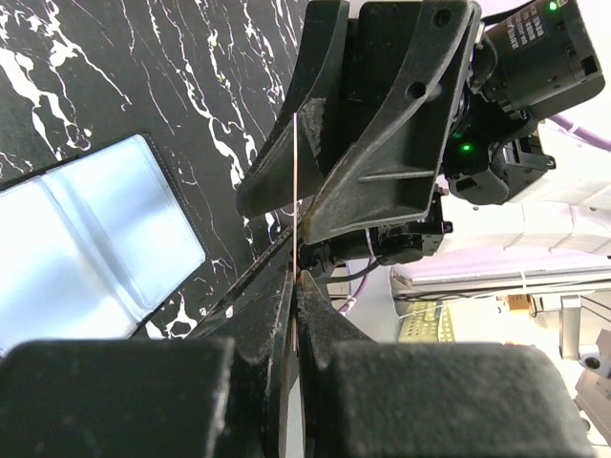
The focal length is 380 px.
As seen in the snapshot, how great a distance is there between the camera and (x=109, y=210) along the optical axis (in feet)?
0.696

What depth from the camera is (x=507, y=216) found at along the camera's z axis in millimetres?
402

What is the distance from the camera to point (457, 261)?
73.0 centimetres

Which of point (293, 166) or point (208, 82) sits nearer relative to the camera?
point (293, 166)

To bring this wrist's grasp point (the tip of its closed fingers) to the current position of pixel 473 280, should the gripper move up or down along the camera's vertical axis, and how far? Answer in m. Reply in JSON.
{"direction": "down", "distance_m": 0.075}

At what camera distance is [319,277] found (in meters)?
0.456

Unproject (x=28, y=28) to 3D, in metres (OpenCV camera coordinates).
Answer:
(-0.142, -0.107, 0.195)

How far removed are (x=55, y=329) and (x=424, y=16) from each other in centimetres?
21.9

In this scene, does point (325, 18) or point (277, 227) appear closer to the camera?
point (325, 18)

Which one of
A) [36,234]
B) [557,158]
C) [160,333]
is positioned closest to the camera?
[36,234]

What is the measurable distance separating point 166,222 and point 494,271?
25.47 inches

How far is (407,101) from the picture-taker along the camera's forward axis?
6.32 inches

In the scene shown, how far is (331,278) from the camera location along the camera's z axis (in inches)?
19.08

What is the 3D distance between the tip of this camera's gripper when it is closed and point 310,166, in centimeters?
7.0

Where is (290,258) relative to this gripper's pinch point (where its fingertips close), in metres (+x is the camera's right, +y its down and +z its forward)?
(-0.007, 0.010, 0.261)

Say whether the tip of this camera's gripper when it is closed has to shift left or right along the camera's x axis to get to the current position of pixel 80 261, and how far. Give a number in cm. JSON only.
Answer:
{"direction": "left", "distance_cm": 11.1}

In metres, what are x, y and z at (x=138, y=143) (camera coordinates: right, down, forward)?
(-0.101, -0.056, 0.236)

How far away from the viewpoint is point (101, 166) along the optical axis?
212mm

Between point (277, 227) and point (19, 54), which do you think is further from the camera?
point (277, 227)

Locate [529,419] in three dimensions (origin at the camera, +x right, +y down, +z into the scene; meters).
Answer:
(0.019, 0.015, 0.030)

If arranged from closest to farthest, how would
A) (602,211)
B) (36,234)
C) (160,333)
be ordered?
(36,234) → (160,333) → (602,211)

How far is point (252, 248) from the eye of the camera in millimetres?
349

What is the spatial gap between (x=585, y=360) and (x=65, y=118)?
37.91 inches

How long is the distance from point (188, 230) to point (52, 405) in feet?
0.782

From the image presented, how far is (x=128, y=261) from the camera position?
0.714ft

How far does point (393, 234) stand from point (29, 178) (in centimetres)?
34.0

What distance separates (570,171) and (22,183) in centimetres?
36.8
